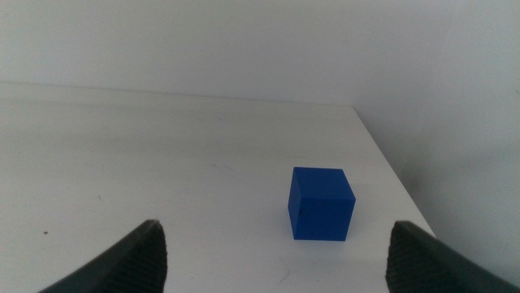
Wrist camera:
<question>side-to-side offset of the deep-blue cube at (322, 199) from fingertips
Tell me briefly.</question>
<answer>Around 2 inches to the right.</answer>
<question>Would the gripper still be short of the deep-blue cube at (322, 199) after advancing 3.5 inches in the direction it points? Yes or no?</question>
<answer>yes</answer>
